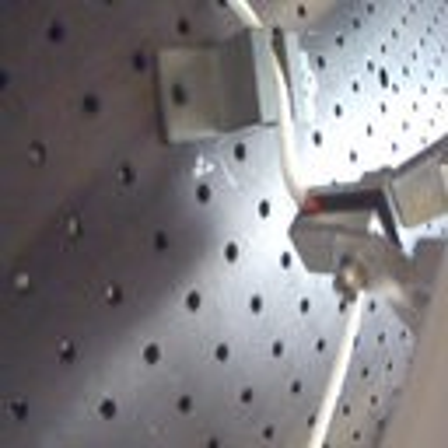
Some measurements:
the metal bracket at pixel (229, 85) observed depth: 15.1 centimeters
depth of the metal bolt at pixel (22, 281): 13.3 centimeters
